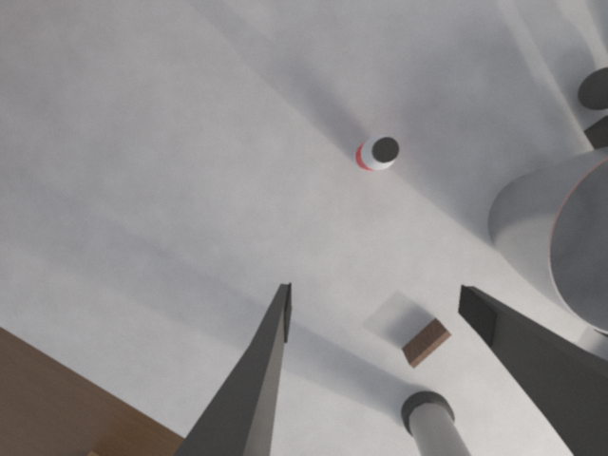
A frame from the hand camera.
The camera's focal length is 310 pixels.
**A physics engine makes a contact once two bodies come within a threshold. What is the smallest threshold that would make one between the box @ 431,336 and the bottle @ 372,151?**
276 mm

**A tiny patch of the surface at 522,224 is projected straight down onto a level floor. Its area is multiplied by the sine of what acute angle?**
8°

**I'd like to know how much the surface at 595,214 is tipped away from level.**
74°

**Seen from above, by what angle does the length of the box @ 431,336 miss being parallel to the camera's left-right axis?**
47°

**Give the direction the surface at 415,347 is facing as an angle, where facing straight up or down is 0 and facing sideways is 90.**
90°

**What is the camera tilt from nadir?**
10°

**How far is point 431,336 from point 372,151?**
326 mm

